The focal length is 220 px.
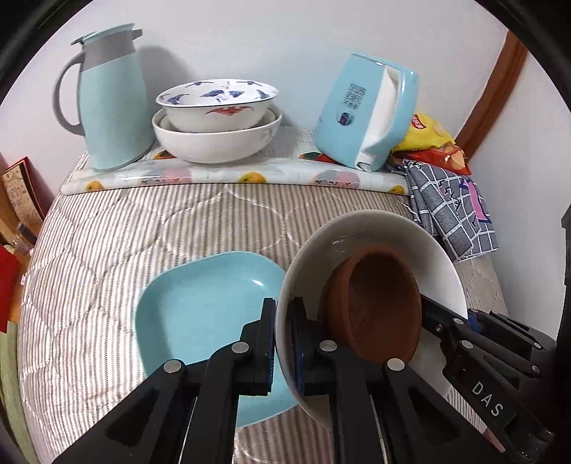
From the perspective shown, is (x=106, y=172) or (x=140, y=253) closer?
(x=140, y=253)

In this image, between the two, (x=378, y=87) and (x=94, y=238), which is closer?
(x=94, y=238)

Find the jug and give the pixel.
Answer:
(111, 100)

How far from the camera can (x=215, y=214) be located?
26.3 cm

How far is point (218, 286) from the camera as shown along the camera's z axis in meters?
0.20

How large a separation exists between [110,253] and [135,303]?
78mm

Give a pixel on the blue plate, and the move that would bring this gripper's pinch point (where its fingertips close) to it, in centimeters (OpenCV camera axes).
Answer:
(200, 307), offset (-7.6, 2.1, 6.0)

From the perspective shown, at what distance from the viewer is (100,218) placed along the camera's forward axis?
0.23m

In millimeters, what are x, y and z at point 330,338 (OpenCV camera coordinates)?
(20, 37, 84)

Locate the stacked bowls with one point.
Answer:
[218, 118]

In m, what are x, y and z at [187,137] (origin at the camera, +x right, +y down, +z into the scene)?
(-0.111, -0.130, 0.216)

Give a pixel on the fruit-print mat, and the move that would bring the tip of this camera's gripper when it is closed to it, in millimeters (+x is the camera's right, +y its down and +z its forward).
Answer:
[228, 177], offset (-71, -131, 149)

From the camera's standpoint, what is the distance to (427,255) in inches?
4.89

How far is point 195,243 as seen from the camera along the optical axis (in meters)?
0.24

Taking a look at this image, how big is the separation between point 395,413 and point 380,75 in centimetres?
36.3

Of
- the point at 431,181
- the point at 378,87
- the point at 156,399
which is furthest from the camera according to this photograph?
the point at 431,181

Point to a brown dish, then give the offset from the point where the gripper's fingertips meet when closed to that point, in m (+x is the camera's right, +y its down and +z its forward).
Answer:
(375, 307), offset (0.059, 0.003, -0.003)

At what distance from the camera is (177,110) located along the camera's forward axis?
20.7 cm

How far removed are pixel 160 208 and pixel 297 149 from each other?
0.26 meters

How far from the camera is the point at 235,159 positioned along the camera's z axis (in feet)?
0.91

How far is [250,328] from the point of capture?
0.297ft

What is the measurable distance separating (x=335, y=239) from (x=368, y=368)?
0.07 metres
